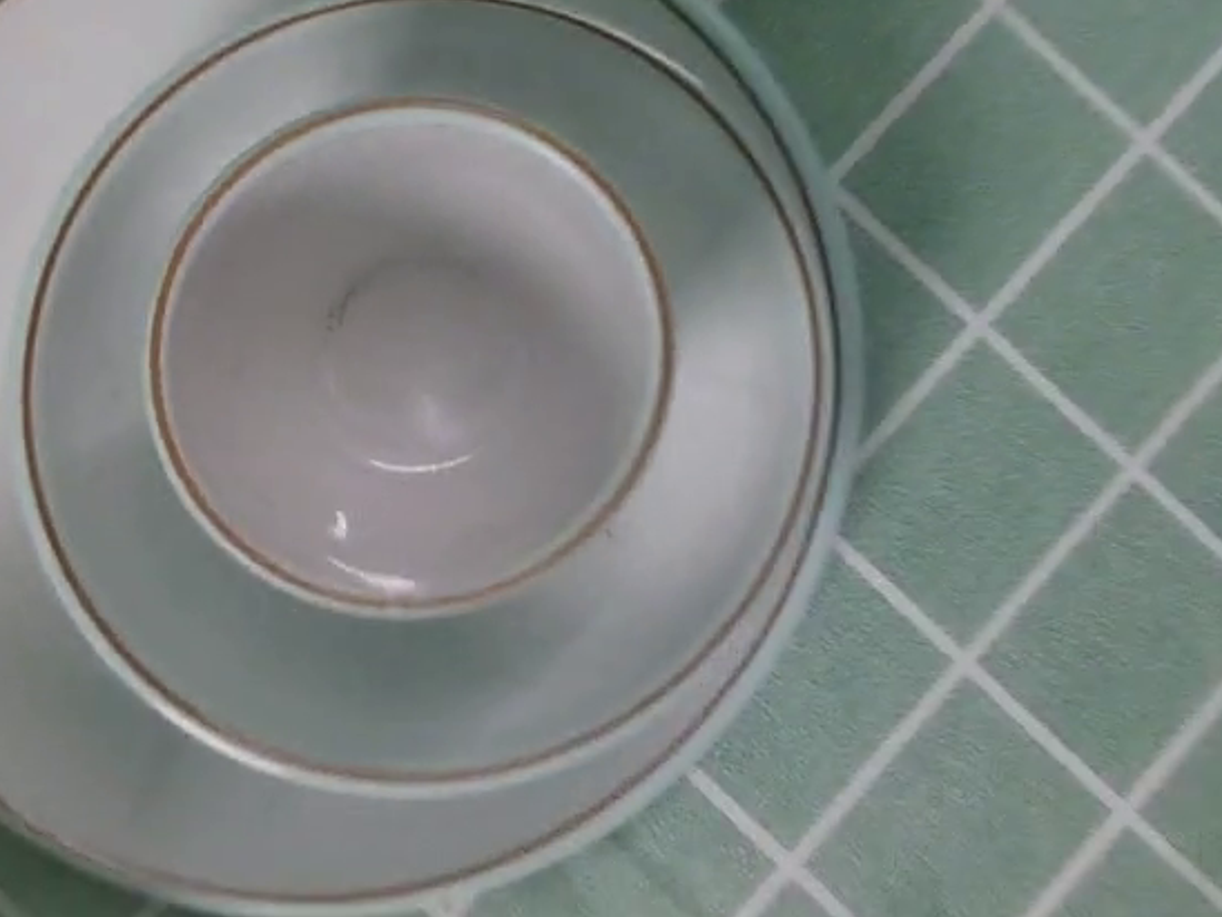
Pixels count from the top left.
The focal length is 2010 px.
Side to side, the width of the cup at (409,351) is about 0.070 m.
